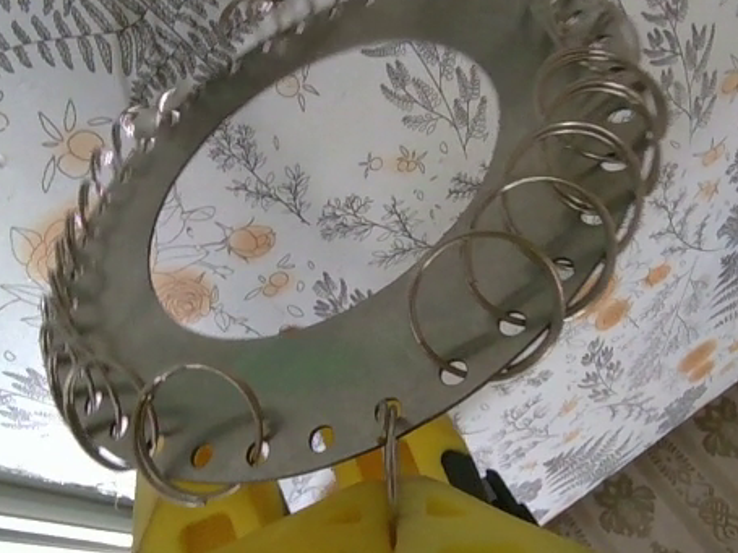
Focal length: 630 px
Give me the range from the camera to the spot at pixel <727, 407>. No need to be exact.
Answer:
That's 68 centimetres.
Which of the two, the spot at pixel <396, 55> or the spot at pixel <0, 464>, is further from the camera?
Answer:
The spot at pixel <0, 464>, I'd say.
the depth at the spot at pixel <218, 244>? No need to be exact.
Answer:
Somewhere near 24 centimetres.
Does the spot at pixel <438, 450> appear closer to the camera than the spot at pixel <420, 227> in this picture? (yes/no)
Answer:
yes
